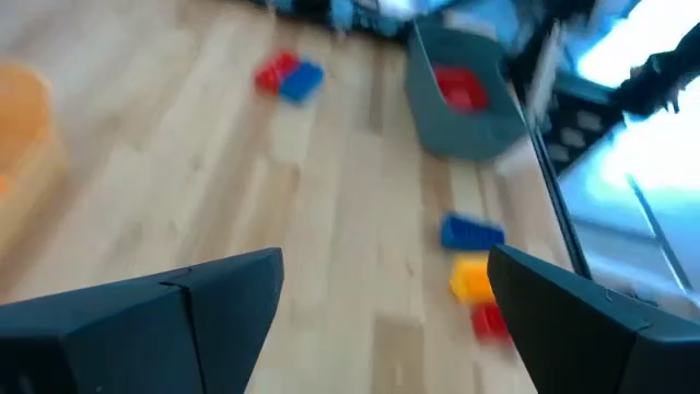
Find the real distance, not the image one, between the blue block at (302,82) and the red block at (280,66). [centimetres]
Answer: 3.5 cm
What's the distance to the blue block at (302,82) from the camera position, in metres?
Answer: 0.432 m
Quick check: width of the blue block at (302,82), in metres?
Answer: 0.033 m
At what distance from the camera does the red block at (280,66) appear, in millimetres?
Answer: 436 mm
